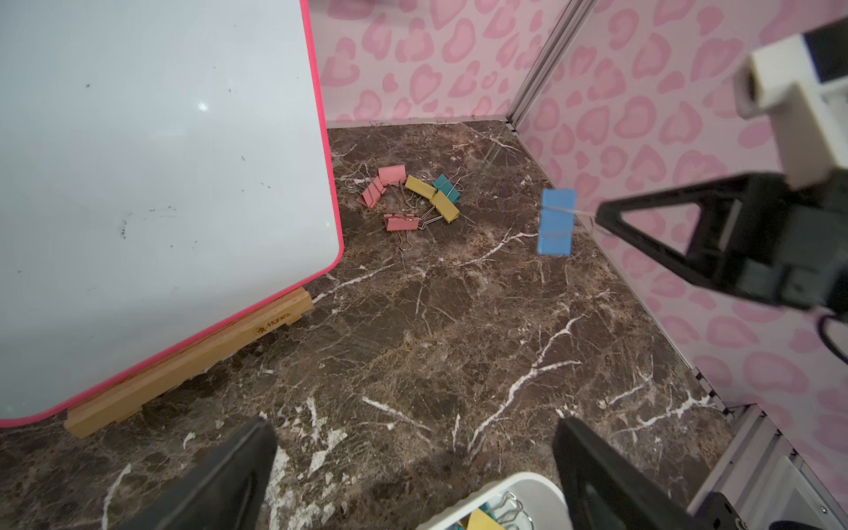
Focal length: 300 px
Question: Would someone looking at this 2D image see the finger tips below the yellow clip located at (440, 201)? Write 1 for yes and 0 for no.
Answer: 1

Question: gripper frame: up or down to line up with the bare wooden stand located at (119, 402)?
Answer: Down

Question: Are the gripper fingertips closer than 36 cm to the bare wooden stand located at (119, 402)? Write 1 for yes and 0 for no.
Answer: 1

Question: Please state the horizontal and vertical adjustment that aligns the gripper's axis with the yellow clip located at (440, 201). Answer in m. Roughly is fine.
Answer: 0.04 m right / 0.05 m down

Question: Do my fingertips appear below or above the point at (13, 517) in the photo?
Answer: Above

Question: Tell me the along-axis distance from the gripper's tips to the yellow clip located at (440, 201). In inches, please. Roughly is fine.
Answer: Roughly 17 in

